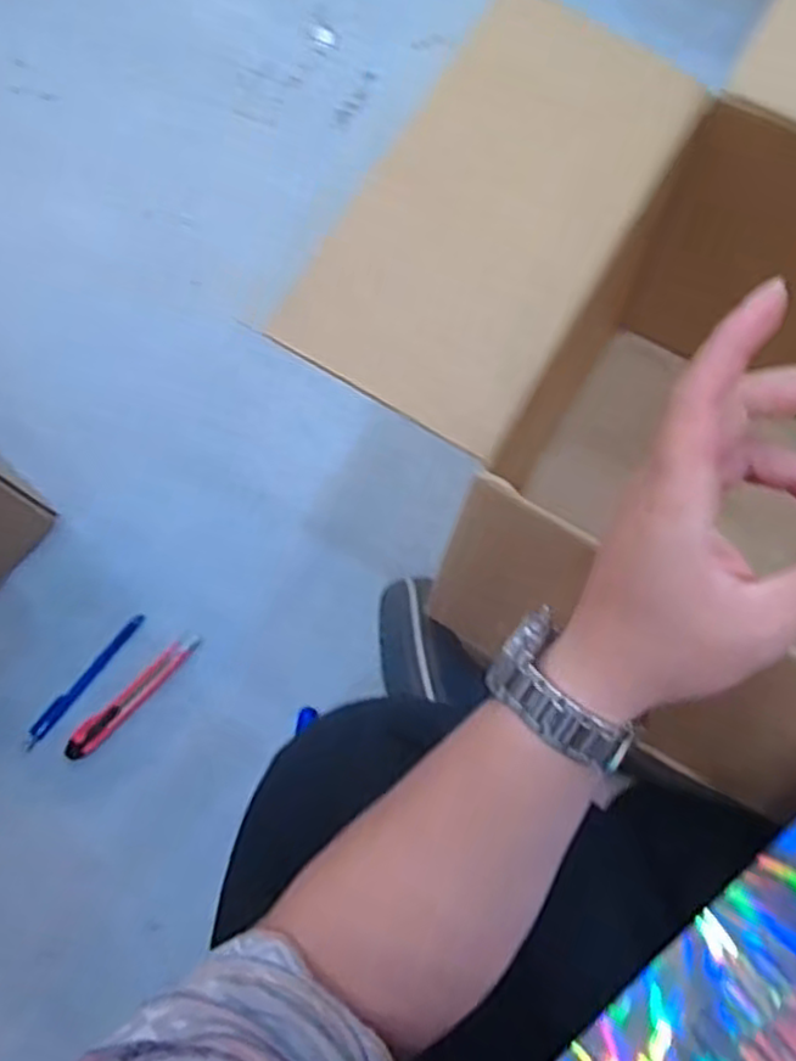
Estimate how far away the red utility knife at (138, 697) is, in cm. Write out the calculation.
Edge pixels: (65, 758), (195, 636)
True size across the line of sight ≈ 14.8 cm
Apparent size = √((195 - 65)² + (758 - 636)²) = 178 px
Focal length ≈ 820 px
Depth = focal length × true size / apparent size = 820 × 14.8 / 178 = 68.2 cm
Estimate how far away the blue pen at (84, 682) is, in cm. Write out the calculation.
Edge pixels: (139, 615), (26, 745)
True size across the line of sight ≈ 14.5 cm
Apparent size = √((139 - 26)² + (745 - 615)²) = 172 px
Depth = focal length × true size / apparent size = 820 × 14.5 / 172 = 69.1 cm
